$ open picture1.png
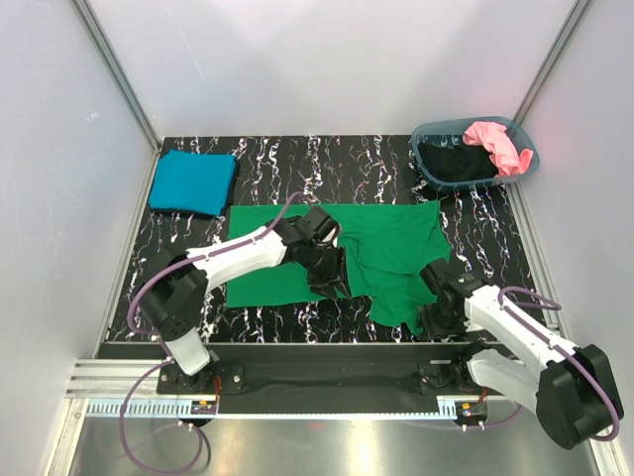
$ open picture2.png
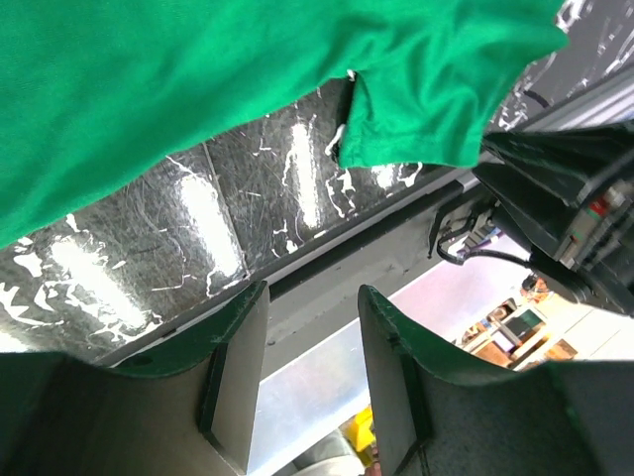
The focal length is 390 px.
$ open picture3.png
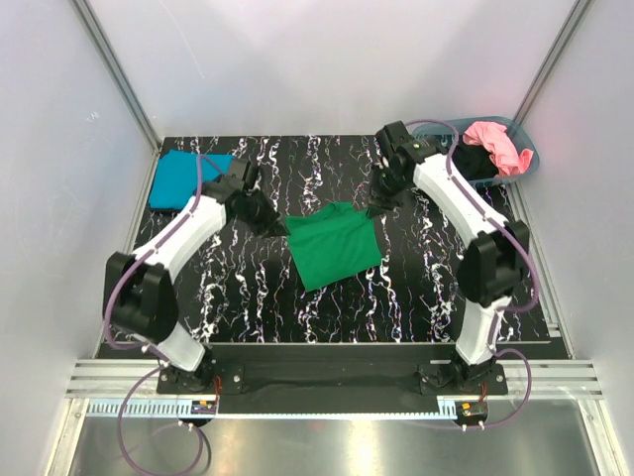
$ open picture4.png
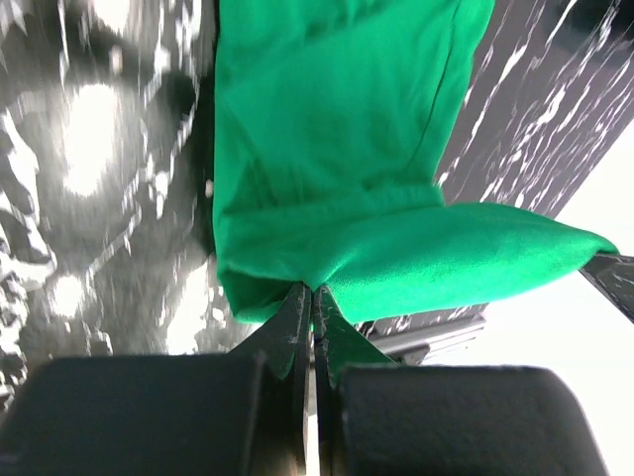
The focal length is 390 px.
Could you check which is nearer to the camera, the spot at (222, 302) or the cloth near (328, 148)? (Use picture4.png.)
That's the cloth near (328, 148).
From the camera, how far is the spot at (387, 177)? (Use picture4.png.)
Close to 318 mm.
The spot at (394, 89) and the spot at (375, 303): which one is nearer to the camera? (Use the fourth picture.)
The spot at (375, 303) is the nearer one.
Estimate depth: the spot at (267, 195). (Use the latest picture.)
Roughly 269 mm.
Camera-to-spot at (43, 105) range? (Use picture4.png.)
Estimated at 176 mm.
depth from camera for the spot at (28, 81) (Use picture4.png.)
168 mm, roughly.
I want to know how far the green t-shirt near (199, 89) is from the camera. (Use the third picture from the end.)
Somewhere near 145 mm.
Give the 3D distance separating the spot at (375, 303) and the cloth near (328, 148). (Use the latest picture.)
About 139 mm.
